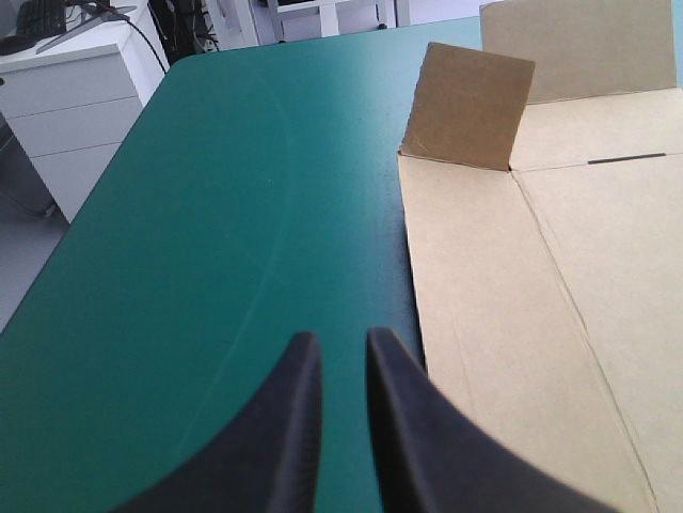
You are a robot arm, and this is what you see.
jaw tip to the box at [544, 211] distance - 32.1 cm.
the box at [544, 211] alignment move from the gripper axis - 15.6 cm right / 5.5 cm down.
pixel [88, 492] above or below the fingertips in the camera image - Below.
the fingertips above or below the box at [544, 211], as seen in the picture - Below.
